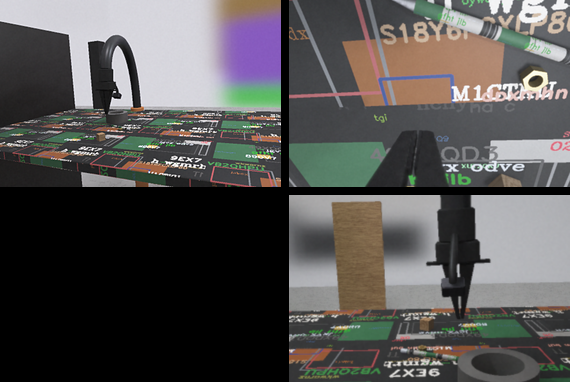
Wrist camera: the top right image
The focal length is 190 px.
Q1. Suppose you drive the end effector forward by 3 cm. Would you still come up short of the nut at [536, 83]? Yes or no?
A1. yes

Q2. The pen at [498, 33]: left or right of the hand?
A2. right

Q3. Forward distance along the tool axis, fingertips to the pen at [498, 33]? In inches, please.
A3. 2.3

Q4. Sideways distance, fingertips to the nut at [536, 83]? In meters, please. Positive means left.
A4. -0.082

